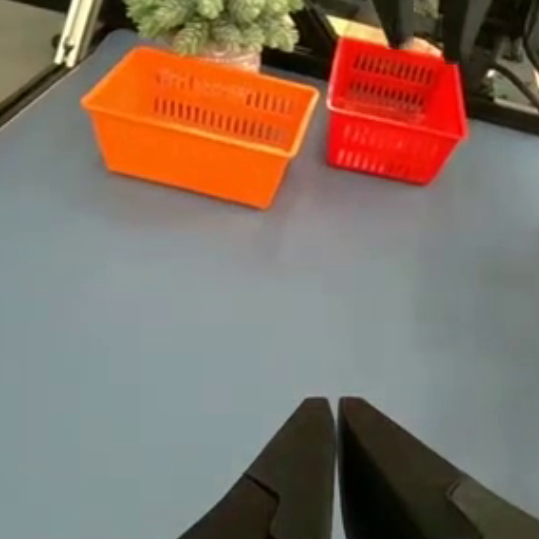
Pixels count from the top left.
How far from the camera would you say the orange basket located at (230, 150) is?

approximately 41.6 centimetres

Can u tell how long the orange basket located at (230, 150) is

approximately 16.3 centimetres

